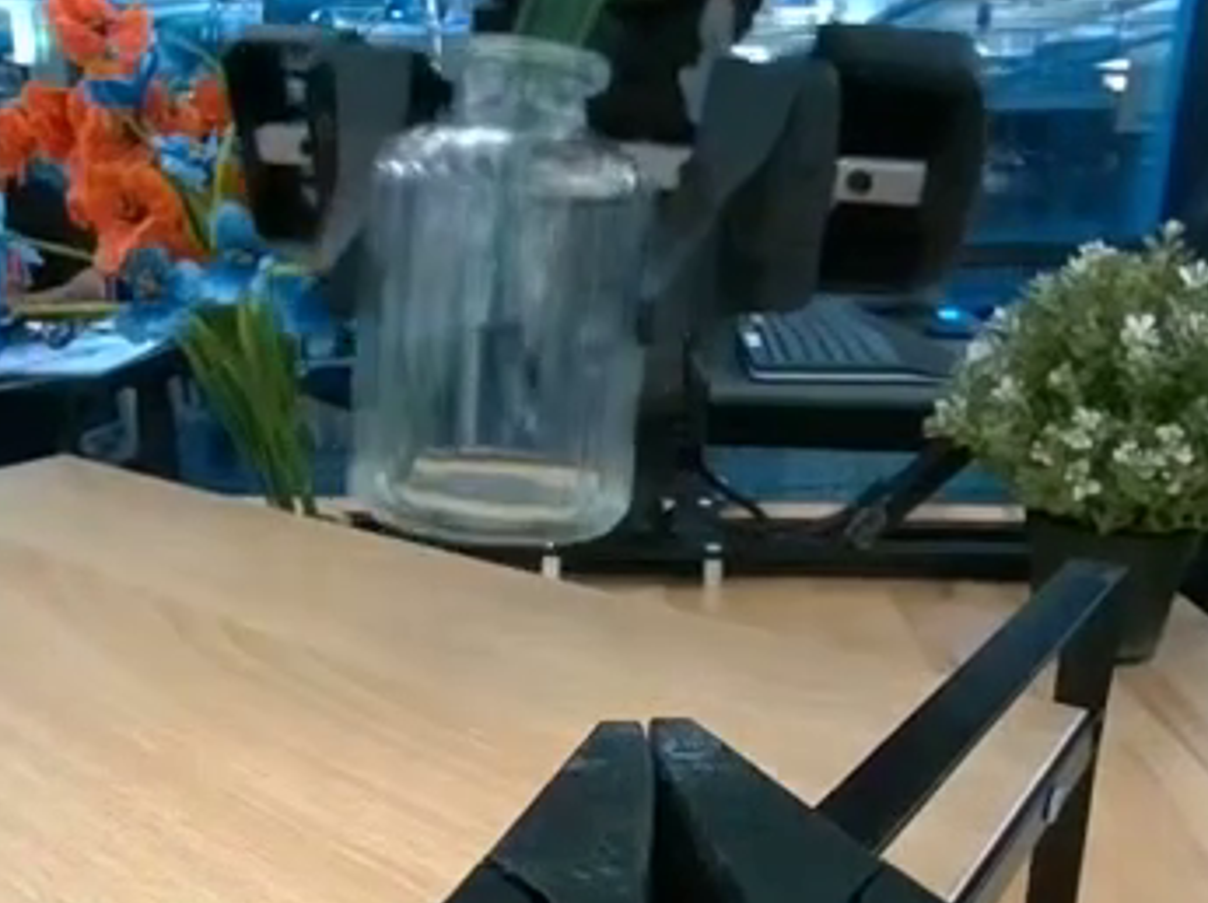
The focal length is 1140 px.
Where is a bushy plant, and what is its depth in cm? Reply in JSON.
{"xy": [1139, 379], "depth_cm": 54.1}
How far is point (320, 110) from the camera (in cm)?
29.4
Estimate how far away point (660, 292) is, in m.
0.243
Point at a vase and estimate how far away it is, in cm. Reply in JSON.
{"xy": [1153, 554], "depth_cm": 58.2}
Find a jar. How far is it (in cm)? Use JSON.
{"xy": [509, 218], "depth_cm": 22.2}
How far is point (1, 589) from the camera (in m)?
0.325
